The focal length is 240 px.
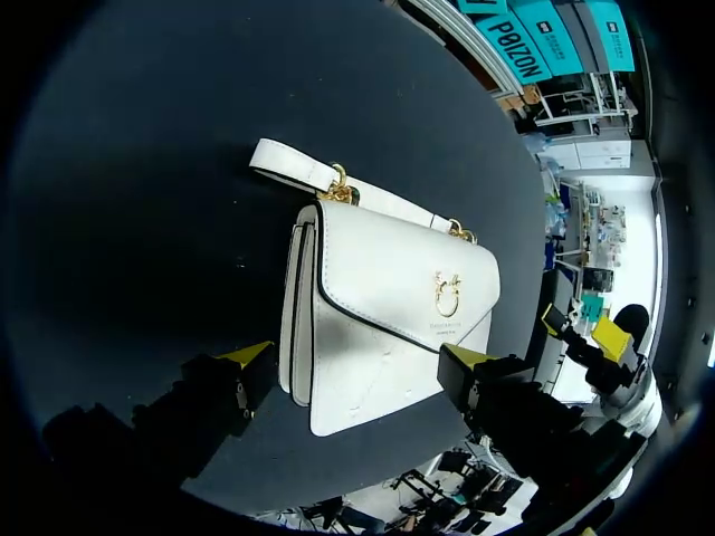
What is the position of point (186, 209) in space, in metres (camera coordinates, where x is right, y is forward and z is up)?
(-0.108, 0.118, 0.036)

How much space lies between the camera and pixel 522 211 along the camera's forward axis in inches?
15.67

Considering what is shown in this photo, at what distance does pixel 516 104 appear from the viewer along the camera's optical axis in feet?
2.10

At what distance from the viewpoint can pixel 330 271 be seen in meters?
0.12

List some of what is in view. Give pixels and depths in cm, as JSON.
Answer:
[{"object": "gold clasp", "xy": [447, 296], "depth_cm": 17.1}]

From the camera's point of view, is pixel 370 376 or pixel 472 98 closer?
pixel 370 376

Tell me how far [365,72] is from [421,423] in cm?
42.8

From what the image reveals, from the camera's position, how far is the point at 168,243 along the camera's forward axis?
113 millimetres

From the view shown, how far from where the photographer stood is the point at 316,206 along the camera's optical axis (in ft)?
0.41

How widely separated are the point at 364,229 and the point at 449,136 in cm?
21.6

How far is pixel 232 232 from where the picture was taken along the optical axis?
13.7 cm

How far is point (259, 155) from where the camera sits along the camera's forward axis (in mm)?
109

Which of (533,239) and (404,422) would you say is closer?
(404,422)

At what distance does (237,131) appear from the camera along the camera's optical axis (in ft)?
0.42

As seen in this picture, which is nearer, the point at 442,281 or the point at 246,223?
the point at 246,223

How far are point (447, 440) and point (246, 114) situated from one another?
1.708ft

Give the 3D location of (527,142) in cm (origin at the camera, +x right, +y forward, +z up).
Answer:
(246.3, 238.9, 178.8)

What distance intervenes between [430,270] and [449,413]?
0.29 metres
